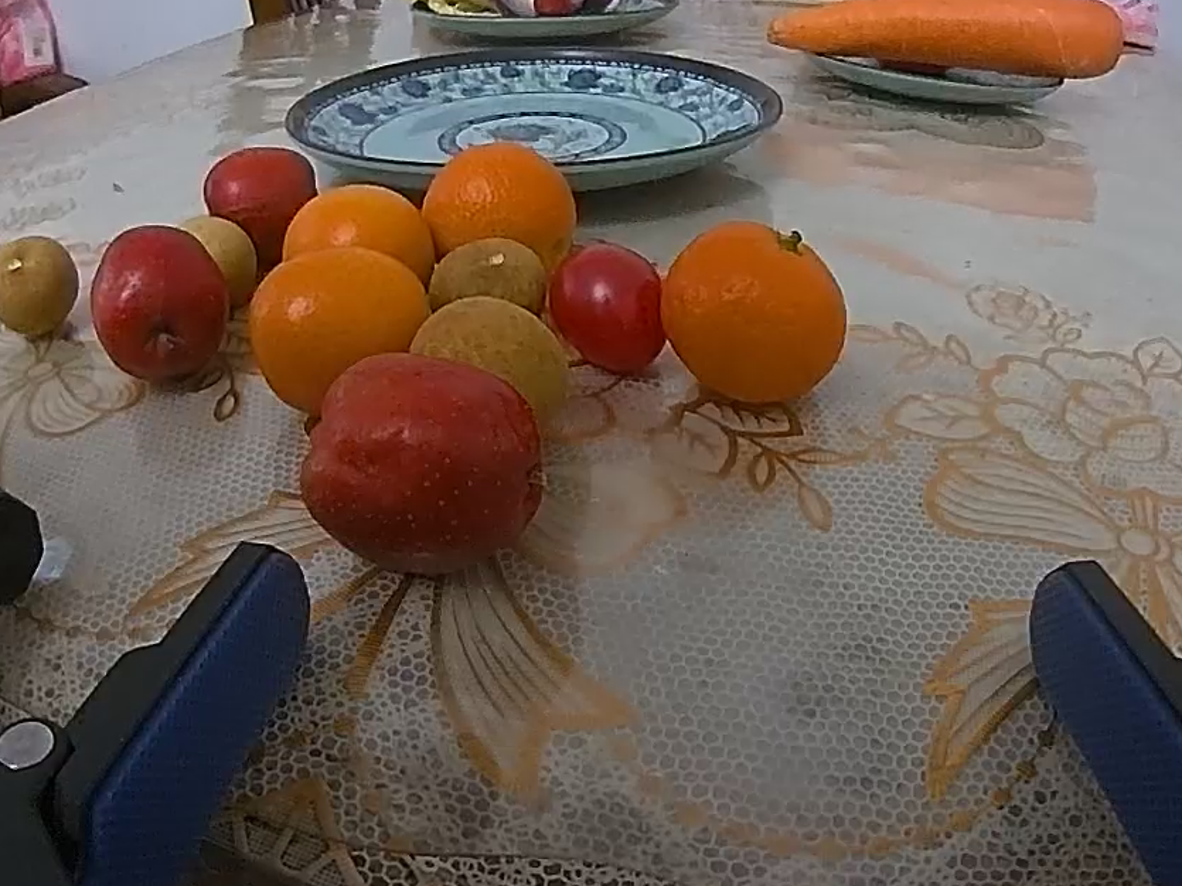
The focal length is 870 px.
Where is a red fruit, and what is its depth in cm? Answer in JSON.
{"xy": [418, 473], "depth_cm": 10.6}
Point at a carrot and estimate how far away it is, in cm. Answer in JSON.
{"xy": [1015, 31], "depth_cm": 39.0}
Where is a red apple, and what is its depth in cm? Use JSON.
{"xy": [261, 186], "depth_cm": 20.3}
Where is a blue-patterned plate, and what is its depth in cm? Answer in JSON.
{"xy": [615, 121], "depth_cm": 32.5}
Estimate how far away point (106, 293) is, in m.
0.148
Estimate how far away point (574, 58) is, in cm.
37.3
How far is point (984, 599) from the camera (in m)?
0.121
